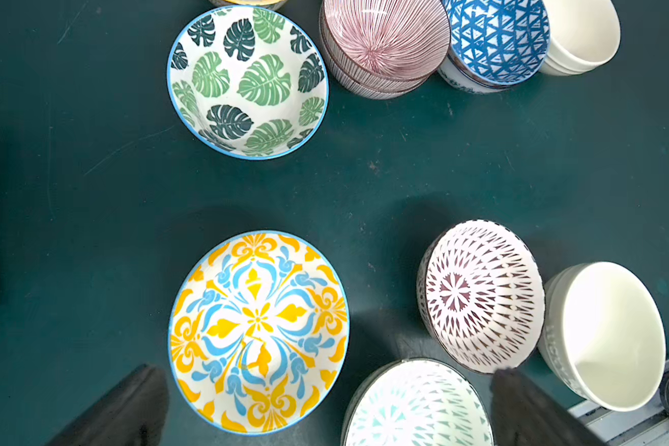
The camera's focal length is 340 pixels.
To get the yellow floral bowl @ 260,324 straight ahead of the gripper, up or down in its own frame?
down
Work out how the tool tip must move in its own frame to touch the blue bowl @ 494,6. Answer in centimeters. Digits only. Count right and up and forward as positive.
[+17.4, +9.0, +33.9]
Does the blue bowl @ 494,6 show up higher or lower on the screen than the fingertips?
Higher
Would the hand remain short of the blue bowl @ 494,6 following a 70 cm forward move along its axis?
No
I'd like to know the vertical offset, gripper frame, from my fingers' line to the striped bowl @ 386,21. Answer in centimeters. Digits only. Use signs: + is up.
+7.7
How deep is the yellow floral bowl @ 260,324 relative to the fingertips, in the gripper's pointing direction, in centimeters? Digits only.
13.4
